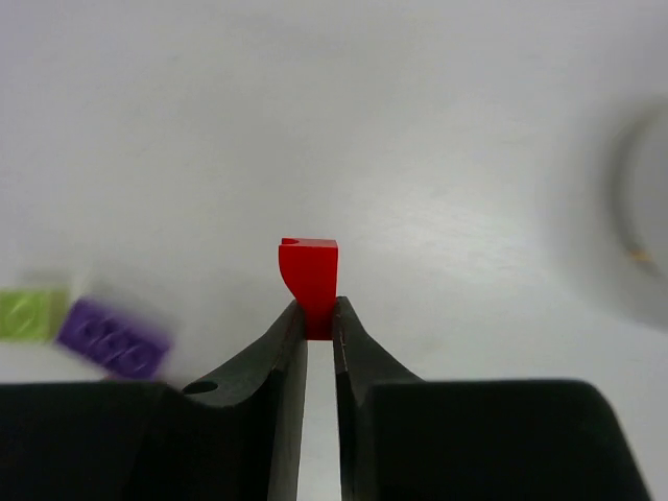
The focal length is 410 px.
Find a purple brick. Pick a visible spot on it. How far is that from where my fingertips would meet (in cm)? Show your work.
Where the fingertips would meet: pixel (321, 307), depth ≈ 14.9 cm
Purple brick: pixel (128, 347), depth ≈ 23.7 cm
Forward = object depth - fingertip depth = 23.7 - 14.9 = 8.8 cm
Right of the fingertips ≈ -11.5 cm
Down from the fingertips ≈ 3.5 cm
Distance = √(forward² + right² + down²) = √(8.8² + (-11.5)² + 3.5²) = 14.9 cm
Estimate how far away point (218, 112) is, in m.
0.27
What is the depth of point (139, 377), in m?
0.24
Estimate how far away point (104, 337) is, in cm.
23.8
